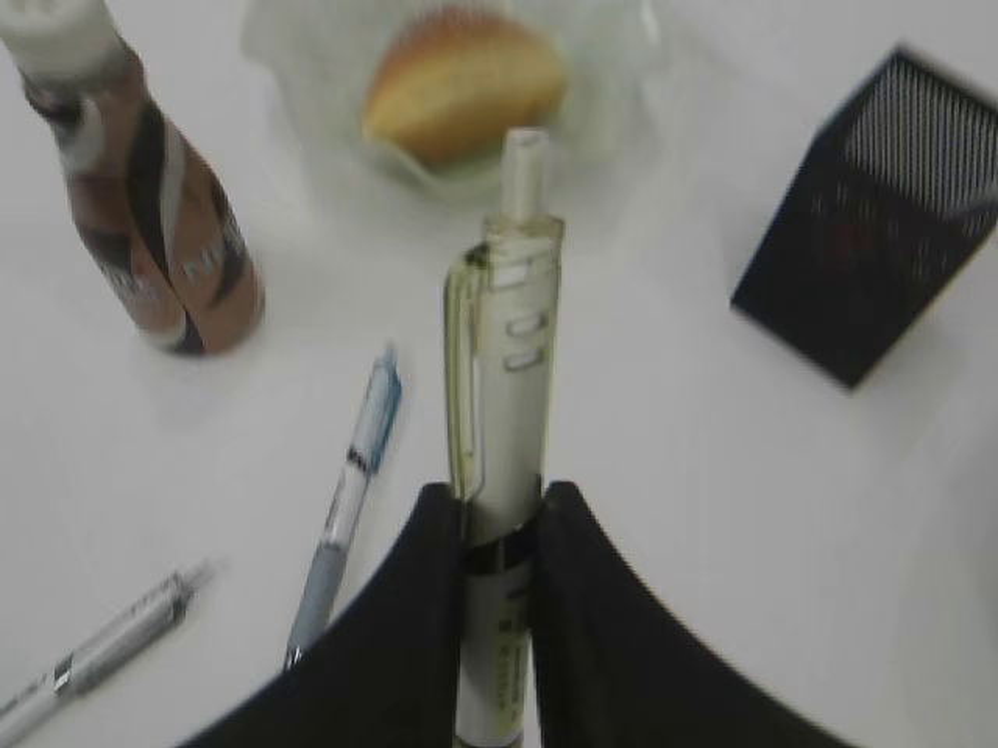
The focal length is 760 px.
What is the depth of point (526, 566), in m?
0.11
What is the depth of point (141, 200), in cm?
28.1
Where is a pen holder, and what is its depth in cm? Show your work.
Location: (889, 209)
Endpoints: (803, 162), (956, 271)
Size in the image = √((956 − 803)² + (271 − 162)²) = 188 px
Physical size ≈ 7.0 cm
Depth = focal length × physical size ÷ size in the image = 760 × 7.0 ÷ 188 = 28.3 cm
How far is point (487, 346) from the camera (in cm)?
9.9
